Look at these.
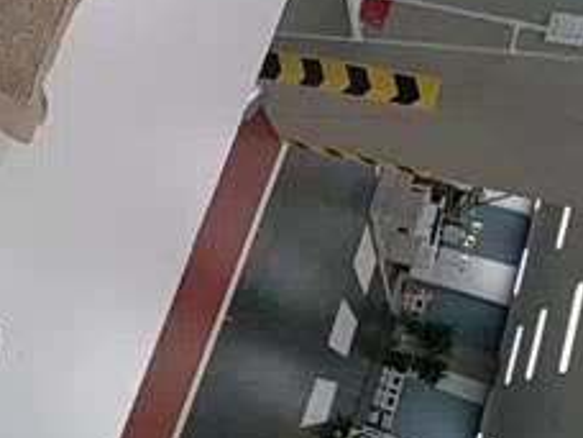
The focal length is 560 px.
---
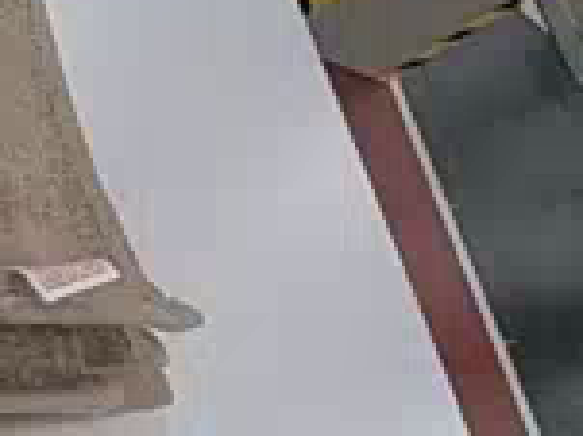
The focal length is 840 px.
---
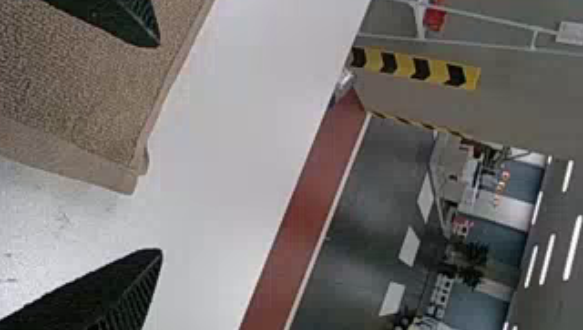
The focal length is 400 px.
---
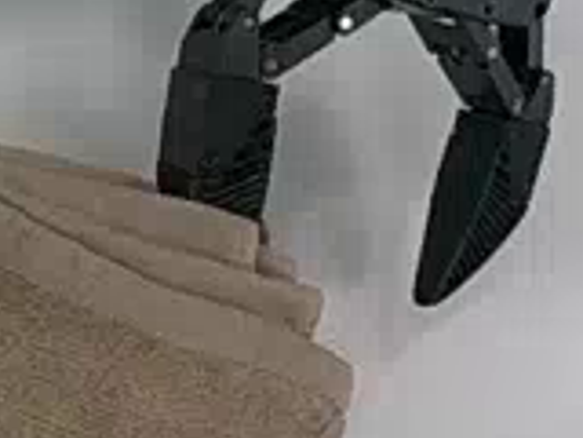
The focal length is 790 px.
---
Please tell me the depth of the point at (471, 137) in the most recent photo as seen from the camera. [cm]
31 centimetres.
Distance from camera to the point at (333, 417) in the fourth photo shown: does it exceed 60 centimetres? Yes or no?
No.
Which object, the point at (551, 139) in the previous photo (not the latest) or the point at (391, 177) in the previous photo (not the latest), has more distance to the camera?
The point at (391, 177) in the previous photo (not the latest).
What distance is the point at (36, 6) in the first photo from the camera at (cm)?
23 centimetres.
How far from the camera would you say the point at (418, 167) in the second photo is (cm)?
308 centimetres.
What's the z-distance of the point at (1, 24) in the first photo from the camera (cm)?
21 centimetres.
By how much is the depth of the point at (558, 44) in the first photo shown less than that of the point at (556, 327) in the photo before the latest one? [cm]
460 centimetres.
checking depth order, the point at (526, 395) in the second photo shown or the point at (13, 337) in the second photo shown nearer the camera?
The point at (13, 337) in the second photo shown.
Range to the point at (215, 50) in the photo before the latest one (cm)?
29 centimetres.
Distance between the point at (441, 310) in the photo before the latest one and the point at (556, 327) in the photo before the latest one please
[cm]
652 centimetres.
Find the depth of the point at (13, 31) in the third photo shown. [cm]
18 centimetres.
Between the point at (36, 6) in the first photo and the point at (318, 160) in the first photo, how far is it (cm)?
385 centimetres.
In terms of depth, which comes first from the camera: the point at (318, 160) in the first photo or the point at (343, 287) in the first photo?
The point at (318, 160) in the first photo.
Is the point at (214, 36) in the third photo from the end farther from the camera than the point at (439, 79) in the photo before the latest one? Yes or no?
No.
